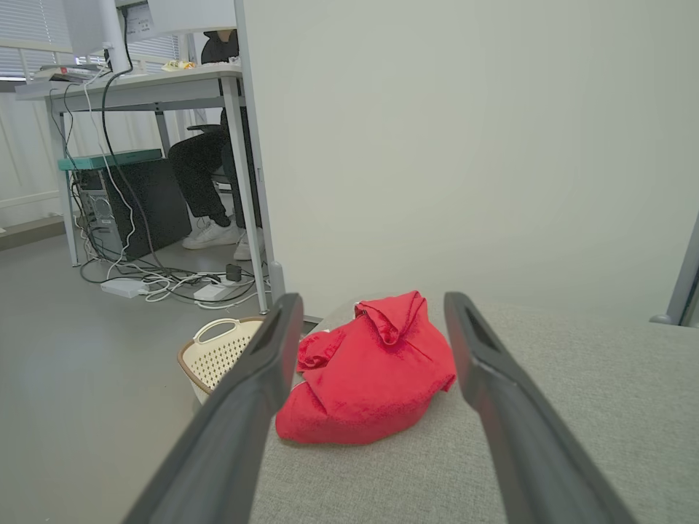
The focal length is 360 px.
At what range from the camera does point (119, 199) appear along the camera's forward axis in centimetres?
185.6

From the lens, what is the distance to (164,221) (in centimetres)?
215.5

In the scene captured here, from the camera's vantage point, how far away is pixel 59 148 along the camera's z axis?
1.704 m

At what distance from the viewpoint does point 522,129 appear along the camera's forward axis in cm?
68.8

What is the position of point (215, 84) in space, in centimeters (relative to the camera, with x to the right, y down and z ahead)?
(-41.2, -55.1, 115.5)

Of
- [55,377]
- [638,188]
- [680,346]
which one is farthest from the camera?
[55,377]

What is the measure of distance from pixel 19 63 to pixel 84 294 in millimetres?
1885

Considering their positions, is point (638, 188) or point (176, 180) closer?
point (638, 188)

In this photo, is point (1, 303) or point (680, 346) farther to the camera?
point (1, 303)

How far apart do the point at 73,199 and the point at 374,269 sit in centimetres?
173.2

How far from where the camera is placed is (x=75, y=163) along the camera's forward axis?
168.7 cm

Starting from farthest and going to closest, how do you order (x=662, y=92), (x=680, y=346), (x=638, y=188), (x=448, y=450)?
1. (x=638, y=188)
2. (x=662, y=92)
3. (x=680, y=346)
4. (x=448, y=450)

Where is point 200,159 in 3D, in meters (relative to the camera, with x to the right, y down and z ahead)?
(-0.868, -0.598, 2.184)

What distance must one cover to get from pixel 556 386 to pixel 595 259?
20.15 inches

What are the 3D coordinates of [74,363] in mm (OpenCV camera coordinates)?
(-834, 309, 1115)

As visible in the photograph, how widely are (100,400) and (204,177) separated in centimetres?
154.2

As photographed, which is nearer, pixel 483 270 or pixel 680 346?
pixel 680 346

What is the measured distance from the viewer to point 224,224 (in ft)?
7.580

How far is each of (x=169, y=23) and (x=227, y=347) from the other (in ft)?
3.724

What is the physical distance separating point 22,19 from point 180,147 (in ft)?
4.807

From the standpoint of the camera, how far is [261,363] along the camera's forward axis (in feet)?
0.253

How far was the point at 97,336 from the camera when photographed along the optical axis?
126.0cm

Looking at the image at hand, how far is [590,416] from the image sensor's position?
27.9 cm
